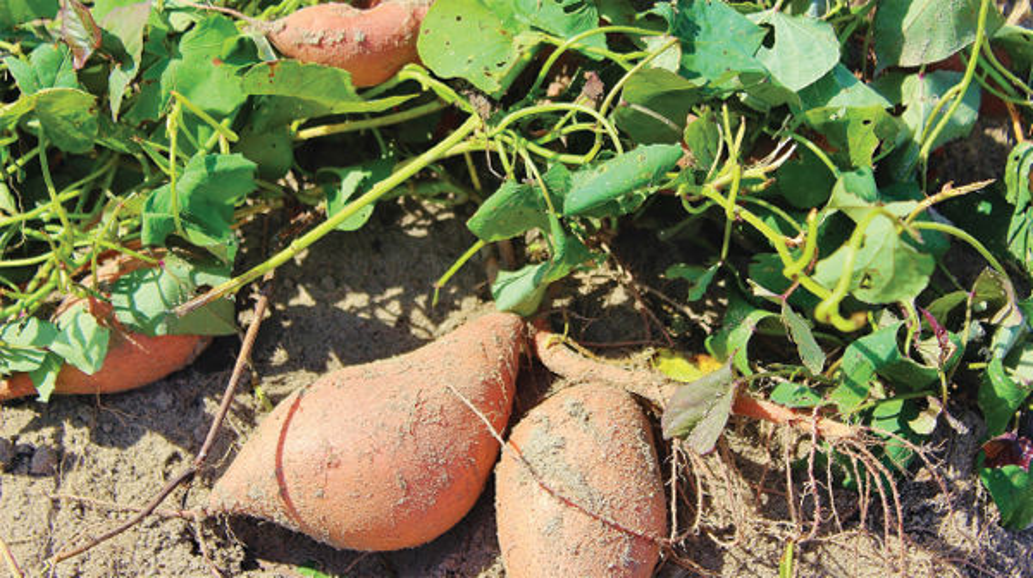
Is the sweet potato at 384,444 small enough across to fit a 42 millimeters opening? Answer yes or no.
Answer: No
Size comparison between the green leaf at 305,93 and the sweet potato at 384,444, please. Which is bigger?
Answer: sweet potato
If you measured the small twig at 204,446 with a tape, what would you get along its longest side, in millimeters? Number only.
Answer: 186
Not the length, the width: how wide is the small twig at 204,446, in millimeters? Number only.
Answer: 5
